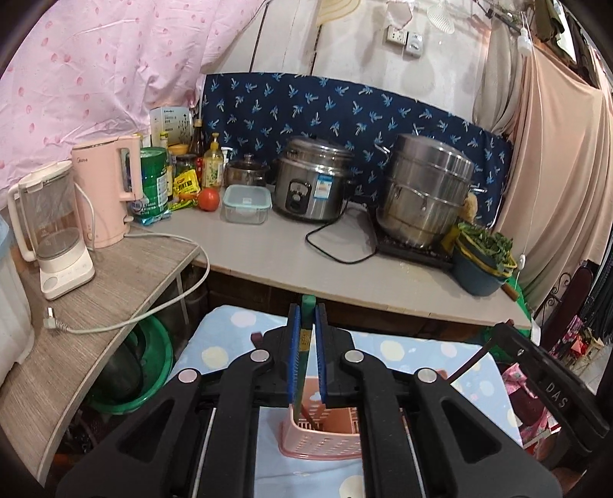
Operator: At what distance from the camera does the pink kettle at (108, 191) appear? Measure in centimetres. Just the number.
Robot: 37.3
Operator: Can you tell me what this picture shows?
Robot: A black robotic gripper reaches toward a pink basket on a polka-dot cloth in a cluttered kitchen, with counters holding appliances, pots and jars behind it.
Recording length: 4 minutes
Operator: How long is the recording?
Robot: The recording is 4 minutes long.
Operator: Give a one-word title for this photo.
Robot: Kitchen
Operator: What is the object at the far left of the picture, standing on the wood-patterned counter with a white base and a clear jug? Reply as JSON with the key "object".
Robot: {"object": "blender"}
Operator: How wide must the gripper open to fit around the rice cooker at (312, 180)? Measure in centimetres. Just the number.
Robot: 22.9
Operator: Where along the depth axis is the rice cooker at (312, 180), counting from the camera? Measure in centimetres. Just the number.
Robot: 69.0
